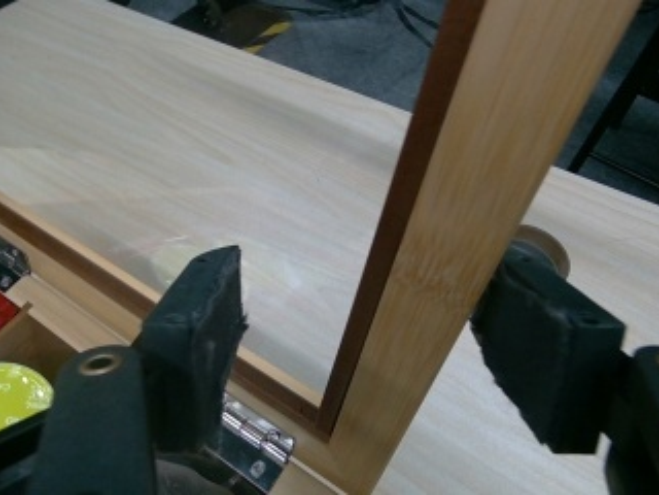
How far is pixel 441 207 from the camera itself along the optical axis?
0.081 meters

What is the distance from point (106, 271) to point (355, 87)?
1.302 m

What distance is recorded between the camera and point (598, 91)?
1350 mm

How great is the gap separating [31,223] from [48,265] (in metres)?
0.020

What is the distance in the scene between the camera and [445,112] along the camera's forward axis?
7.3cm

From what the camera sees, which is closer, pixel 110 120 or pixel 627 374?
pixel 627 374

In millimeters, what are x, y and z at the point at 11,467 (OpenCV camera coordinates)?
(-47, 32, 64)

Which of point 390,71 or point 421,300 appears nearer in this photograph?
point 421,300

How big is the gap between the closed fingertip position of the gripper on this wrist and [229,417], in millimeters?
79

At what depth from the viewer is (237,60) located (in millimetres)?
396

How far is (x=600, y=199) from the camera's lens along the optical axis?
306 mm

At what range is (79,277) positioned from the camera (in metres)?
0.169

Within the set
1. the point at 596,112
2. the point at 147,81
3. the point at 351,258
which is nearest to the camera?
the point at 351,258

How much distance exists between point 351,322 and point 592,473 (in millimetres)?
181

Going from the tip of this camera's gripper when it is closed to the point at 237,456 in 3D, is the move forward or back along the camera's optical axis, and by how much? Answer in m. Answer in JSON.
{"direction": "forward", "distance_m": 0.037}

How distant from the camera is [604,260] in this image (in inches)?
10.98

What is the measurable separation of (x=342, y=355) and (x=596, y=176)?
126.9cm

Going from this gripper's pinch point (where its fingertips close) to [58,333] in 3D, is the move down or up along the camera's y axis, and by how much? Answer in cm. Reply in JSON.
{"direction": "down", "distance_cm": 2.7}

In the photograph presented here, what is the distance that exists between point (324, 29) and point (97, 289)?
1.565 metres

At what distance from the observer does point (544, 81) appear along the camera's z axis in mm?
64

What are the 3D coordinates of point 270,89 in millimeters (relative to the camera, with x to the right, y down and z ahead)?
(-49, -132, 372)

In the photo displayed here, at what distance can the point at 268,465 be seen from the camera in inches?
5.78

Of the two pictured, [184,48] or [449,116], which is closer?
[449,116]

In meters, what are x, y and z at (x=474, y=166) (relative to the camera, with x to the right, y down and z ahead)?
(0.024, -0.013, 0.075)

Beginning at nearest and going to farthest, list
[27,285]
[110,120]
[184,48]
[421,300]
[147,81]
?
[421,300]
[27,285]
[110,120]
[147,81]
[184,48]

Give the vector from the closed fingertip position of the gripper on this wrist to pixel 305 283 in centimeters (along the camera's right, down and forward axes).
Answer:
(-2.0, 1.5, 15.6)

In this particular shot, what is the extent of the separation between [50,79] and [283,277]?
11.49 inches
